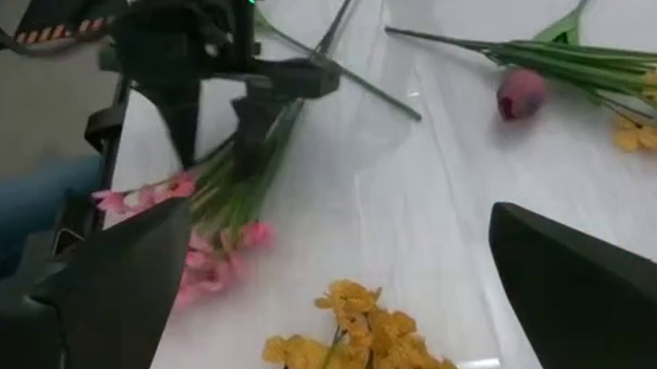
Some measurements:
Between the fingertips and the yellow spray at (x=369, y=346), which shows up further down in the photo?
The yellow spray at (x=369, y=346) is further down in the photo.
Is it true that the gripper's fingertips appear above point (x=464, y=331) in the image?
Yes.
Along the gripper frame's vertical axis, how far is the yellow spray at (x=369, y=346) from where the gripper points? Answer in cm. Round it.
For the arm to point straight at the yellow spray at (x=369, y=346), its up/down shift in the tool frame is 14 centimeters down.
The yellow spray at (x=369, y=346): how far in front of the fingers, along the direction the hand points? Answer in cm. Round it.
The forward distance from the fingertips along the gripper's axis to the yellow spray at (x=369, y=346) is 10 centimeters.
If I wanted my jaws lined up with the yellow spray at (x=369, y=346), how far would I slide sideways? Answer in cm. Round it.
The TCP must translate sideways to align with the yellow spray at (x=369, y=346), by 3 centimeters right.
